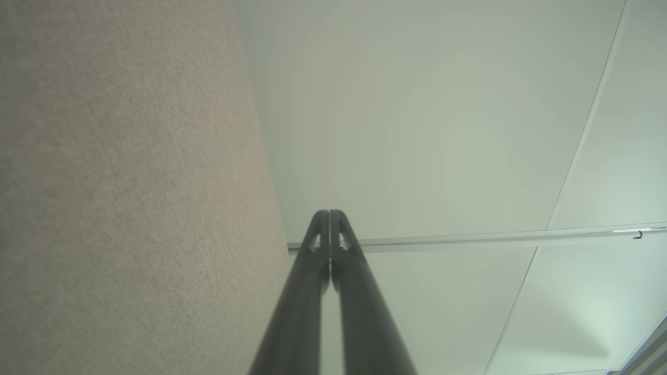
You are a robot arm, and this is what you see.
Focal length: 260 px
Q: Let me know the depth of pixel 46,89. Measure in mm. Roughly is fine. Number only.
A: 114
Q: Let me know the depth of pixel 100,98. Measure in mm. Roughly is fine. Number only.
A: 140
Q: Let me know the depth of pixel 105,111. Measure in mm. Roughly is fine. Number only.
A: 143
